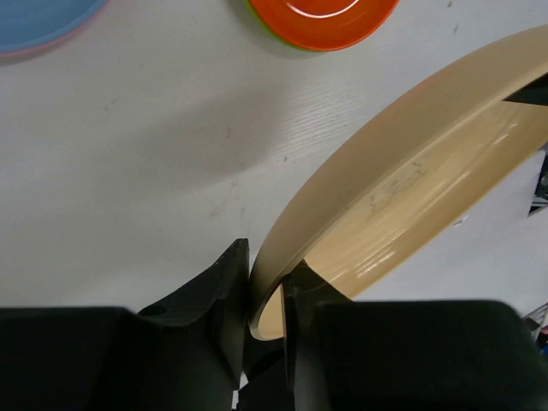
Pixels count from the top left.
Along the viewing direction, how far away is the spot at (437,216)?
A: 14.4in
B: 9.0in
B: 9.0in
For this image, determine the depth of the spot at (26,289).
A: 7.6in
B: 16.2in
C: 11.1in
C: 11.1in
Tell me the distance from the viewpoint to the spot at (502,50).
A: 3.6in
B: 30.6in
C: 15.0in
D: 7.4in
A: 3.6in
If I'm looking through this camera, how far away is the spot at (356,147)?
A: 7.8in
B: 3.7in
B: 3.7in
For this image, determine the depth of the spot at (523,121).
A: 4.2in
B: 7.0in
B: 7.0in
Using depth, how far is the spot at (502,50) from the spot at (26,289)?
A: 29.8in
B: 63.8in
C: 136.6in
D: 13.9in
D: 13.9in
From this vantage point, how far off is the spot at (404,112)?
A: 3.6in
B: 7.4in
C: 5.1in
A: 3.6in
distance camera the spot at (261,228)
A: 14.0in
B: 7.3in
A: 14.0in
